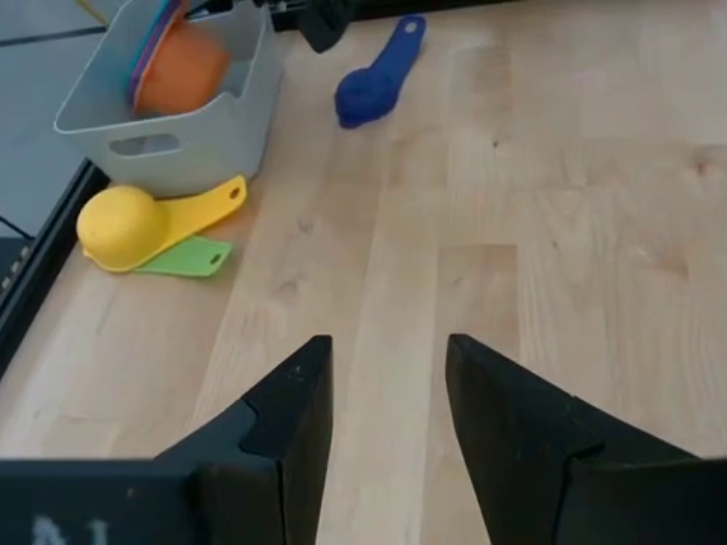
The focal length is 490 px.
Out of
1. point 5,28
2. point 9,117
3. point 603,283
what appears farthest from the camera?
point 5,28

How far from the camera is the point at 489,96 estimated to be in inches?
15.49

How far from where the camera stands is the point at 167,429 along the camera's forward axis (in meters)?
0.291

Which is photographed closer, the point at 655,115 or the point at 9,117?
the point at 655,115

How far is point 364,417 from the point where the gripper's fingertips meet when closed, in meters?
0.172

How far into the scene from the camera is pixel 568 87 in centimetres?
38.0

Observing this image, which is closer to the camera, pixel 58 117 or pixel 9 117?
pixel 58 117

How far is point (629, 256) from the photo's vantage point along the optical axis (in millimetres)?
292

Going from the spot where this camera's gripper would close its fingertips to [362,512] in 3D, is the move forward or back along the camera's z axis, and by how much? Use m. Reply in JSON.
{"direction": "forward", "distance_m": 0.134}

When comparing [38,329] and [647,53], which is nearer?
[38,329]

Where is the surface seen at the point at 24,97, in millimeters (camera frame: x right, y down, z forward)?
(-1691, -873, 2390)

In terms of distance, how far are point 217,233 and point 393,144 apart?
0.153 metres

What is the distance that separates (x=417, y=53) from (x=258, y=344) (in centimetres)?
29.9

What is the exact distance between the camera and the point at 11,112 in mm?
2336

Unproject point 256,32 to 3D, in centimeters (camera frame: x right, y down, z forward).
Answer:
(-10.0, -22.4, 45.5)

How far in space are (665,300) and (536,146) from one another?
0.140 m

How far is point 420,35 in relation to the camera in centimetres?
44.5

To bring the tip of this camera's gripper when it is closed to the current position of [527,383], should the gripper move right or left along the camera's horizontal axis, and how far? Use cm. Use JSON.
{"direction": "right", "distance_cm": 1.9}

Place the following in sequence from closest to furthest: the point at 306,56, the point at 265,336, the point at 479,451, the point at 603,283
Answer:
the point at 479,451, the point at 603,283, the point at 265,336, the point at 306,56

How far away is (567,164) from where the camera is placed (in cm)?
34.0

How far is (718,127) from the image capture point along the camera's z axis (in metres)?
0.330

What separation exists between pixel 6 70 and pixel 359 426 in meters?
3.233

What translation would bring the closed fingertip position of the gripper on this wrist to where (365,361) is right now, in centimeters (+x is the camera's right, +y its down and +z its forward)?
(-0.6, 3.2, 18.0)

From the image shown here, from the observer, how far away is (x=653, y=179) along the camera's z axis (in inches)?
12.54

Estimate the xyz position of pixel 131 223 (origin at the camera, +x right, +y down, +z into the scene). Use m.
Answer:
(-0.171, -0.036, 0.355)

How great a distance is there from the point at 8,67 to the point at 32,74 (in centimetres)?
24.6

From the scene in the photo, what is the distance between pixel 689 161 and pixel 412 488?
0.884ft
